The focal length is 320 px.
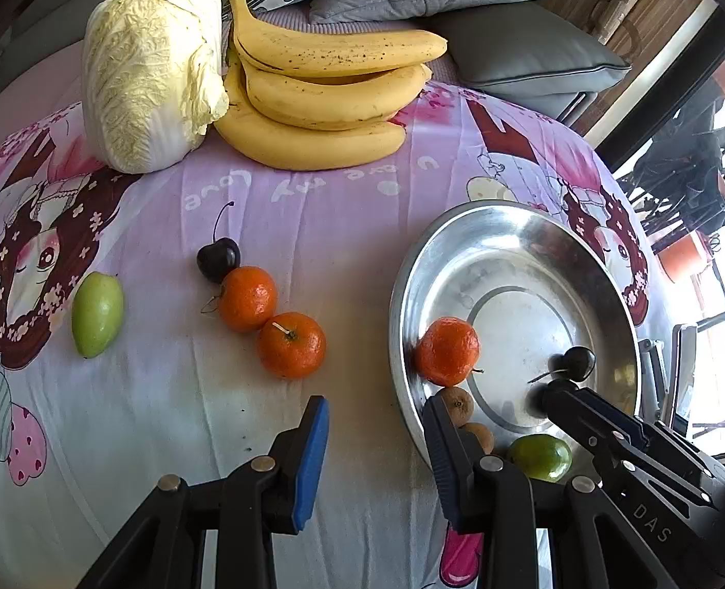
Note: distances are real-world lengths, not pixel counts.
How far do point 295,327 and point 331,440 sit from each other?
0.066m

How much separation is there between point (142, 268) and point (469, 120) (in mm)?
362

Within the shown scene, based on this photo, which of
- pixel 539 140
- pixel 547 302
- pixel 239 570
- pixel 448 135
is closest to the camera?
pixel 239 570

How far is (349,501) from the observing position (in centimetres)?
14.6

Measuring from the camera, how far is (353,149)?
0.237 metres

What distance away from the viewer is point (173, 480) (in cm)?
6.0

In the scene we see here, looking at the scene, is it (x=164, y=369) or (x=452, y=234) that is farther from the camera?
(x=452, y=234)

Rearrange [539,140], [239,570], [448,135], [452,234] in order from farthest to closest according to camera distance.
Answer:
[539,140]
[448,135]
[452,234]
[239,570]

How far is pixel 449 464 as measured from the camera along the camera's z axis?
2.97 inches

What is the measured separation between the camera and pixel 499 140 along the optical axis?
1.035 ft

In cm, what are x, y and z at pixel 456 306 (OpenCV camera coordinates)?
(6.5, 0.7, 21.2)

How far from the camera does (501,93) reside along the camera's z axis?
15.08 inches

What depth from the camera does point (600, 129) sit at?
0.596 meters

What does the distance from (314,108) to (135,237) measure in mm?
159

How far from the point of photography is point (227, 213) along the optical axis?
8.08 inches

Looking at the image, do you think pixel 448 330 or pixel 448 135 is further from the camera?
pixel 448 135

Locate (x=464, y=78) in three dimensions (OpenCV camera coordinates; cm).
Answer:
(14.9, -33.5, 38.2)

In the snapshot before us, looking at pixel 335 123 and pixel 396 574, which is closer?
pixel 396 574

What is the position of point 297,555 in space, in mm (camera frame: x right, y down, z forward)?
(-38, 142, 127)

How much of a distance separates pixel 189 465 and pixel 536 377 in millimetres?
241

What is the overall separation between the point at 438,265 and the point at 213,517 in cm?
19.1

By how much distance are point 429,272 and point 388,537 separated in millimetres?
167

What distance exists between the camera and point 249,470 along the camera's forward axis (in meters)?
0.069
